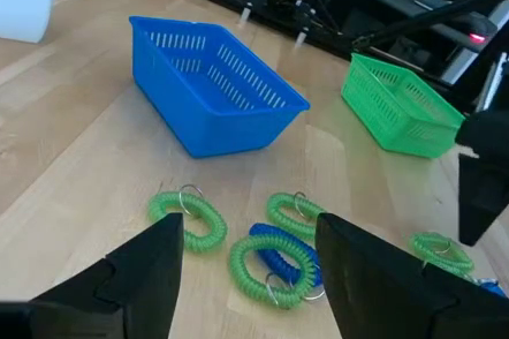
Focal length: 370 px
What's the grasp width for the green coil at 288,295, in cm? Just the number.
5.9
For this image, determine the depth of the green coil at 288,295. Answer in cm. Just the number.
24.2
